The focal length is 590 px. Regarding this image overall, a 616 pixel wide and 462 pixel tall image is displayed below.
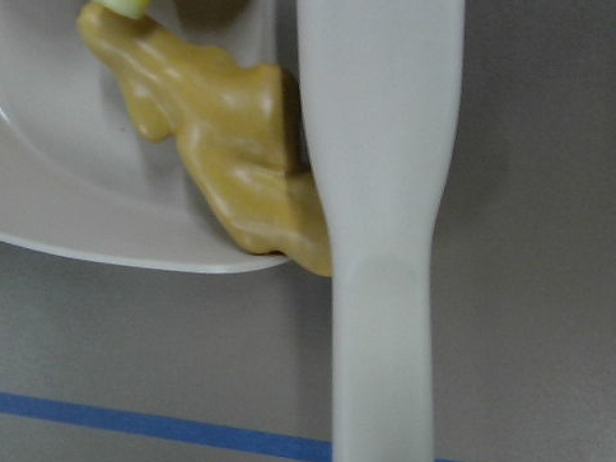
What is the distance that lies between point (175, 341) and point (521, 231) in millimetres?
143

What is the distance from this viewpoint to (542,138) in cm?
19.2

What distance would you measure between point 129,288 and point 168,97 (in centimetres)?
9.1

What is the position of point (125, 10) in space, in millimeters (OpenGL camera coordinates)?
(-57, 69, -183)

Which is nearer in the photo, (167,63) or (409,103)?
(409,103)

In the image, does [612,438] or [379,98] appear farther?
[612,438]

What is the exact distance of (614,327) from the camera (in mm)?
200

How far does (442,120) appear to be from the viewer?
0.124m

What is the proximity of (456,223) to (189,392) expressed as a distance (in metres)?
0.131

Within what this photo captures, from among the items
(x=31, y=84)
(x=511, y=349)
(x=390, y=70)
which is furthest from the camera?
(x=31, y=84)

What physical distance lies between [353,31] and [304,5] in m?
0.013

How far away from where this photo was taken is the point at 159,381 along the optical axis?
25.3 cm

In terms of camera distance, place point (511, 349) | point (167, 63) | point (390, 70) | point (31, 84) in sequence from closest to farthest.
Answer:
point (390, 70), point (167, 63), point (511, 349), point (31, 84)

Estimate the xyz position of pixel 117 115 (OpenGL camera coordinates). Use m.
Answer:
(-0.074, 0.045, -0.229)

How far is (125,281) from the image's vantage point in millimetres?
247

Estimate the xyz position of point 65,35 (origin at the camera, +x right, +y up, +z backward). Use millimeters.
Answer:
(-94, 76, -228)

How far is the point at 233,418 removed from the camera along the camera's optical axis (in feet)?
0.811

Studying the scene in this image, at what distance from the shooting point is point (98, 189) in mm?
236

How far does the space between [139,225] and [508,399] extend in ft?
0.493

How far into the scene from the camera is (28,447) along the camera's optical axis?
0.279 meters

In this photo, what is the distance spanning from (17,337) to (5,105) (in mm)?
102

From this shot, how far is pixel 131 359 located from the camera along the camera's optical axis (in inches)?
10.00
